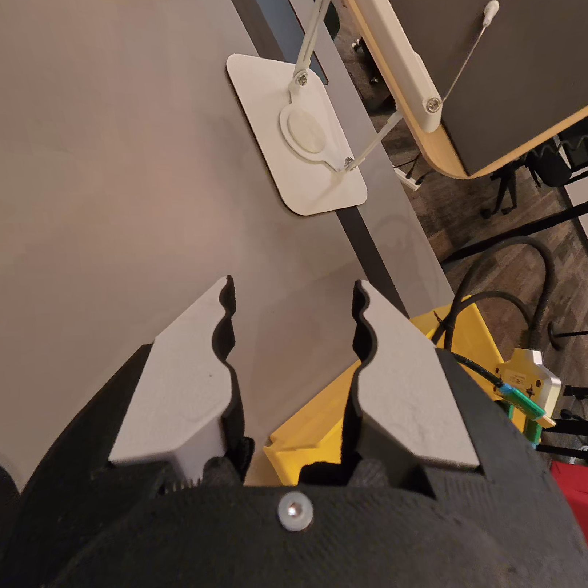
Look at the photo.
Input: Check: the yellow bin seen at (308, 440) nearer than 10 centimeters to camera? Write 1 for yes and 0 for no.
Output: 0
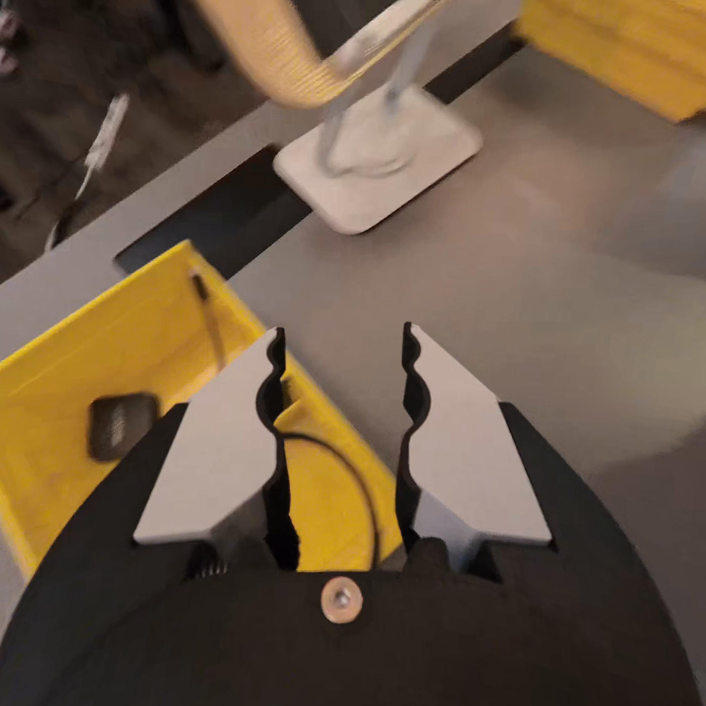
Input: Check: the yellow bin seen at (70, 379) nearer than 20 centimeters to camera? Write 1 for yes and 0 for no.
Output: 0
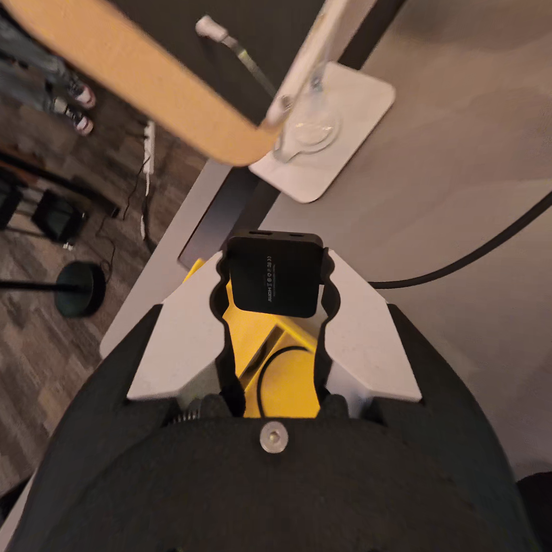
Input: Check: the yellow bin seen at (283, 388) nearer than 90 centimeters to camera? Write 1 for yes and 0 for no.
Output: 1
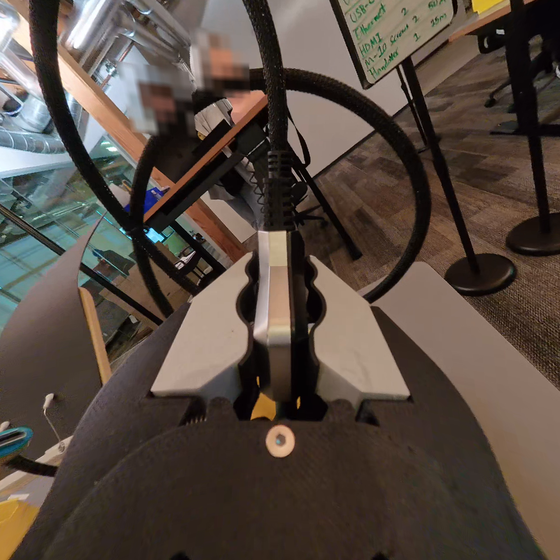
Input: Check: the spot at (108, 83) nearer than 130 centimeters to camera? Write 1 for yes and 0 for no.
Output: 0
